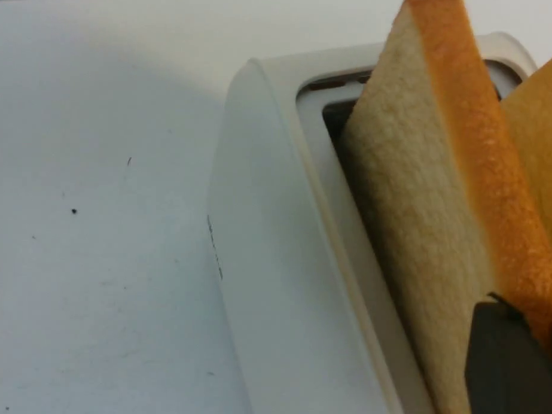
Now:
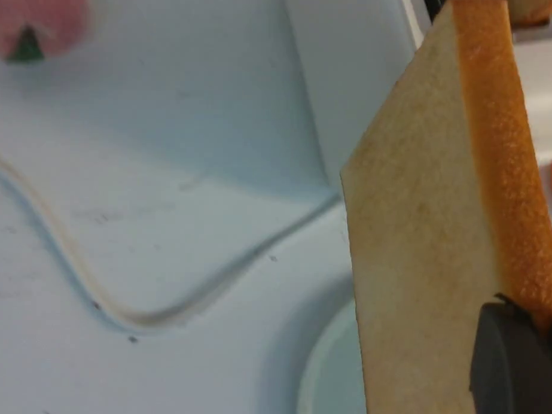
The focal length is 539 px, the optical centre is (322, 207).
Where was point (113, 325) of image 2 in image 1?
out of view
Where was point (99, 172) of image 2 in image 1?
out of view
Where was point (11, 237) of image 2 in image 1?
out of view
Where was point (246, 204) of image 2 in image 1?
out of view
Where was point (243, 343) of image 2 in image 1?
out of view
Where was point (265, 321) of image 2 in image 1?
out of view
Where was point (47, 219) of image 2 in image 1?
out of view
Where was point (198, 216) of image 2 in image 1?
out of view
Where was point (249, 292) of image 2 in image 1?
out of view
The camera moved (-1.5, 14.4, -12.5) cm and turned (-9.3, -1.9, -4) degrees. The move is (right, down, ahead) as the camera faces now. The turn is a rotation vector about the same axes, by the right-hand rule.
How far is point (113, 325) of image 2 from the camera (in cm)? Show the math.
Match in image 1: out of view, so can't triangulate
Estimated depth: about 35.0 cm
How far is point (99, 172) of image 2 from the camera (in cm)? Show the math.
Match in image 1: out of view, so can't triangulate
Estimated depth: about 37.8 cm
